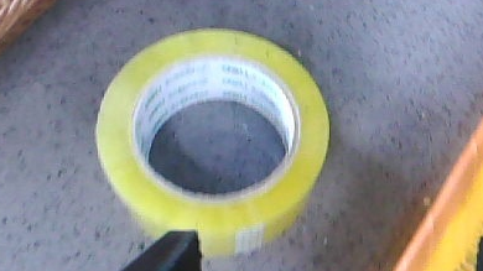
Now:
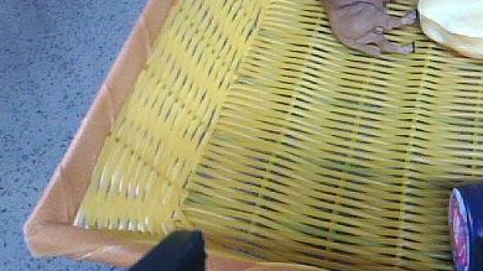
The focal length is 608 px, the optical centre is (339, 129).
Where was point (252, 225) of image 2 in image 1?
out of view
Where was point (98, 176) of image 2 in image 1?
out of view
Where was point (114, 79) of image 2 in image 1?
out of view
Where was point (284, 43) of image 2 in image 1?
out of view
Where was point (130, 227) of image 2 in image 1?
out of view
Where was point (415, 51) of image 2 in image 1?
out of view
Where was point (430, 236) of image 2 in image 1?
out of view
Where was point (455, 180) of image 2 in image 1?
out of view
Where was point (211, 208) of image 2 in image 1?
out of view
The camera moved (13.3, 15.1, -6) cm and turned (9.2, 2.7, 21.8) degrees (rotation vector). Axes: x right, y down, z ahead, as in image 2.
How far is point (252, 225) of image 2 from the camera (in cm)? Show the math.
Same point in image 1: out of view, so can't triangulate
Estimated depth ≈ 30.0 cm
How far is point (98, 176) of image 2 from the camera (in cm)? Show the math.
Same point in image 1: out of view, so can't triangulate
Estimated depth ≈ 25.3 cm
